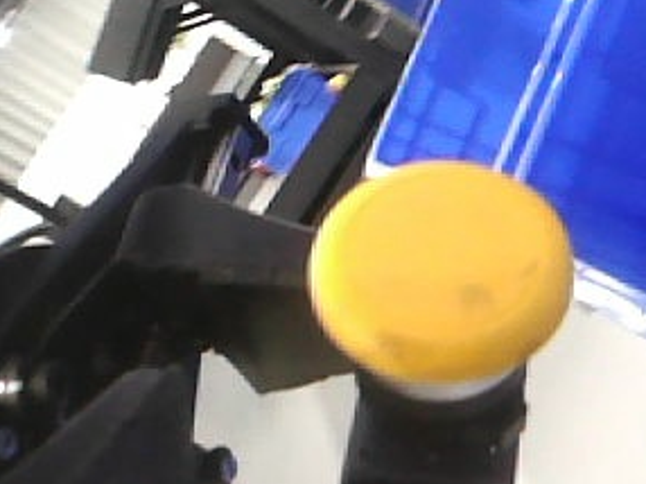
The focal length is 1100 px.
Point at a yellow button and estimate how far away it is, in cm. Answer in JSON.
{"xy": [443, 270], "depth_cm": 15.6}
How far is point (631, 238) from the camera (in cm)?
63.1
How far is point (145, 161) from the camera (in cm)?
22.7
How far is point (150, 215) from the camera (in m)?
0.220
